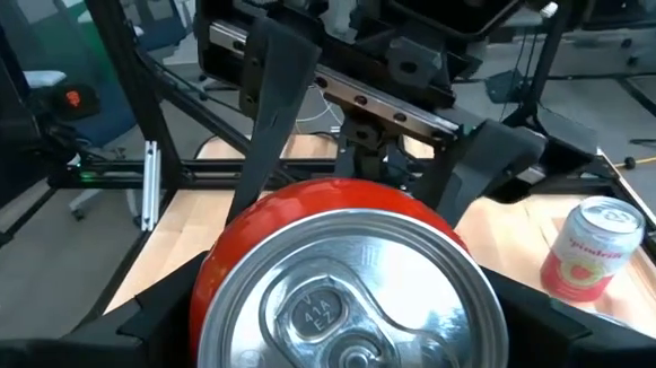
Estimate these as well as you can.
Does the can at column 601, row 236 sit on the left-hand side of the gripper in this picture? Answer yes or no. No.
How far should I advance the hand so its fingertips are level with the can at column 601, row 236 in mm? 240 mm.
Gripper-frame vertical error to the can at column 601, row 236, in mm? Down by 107 mm.
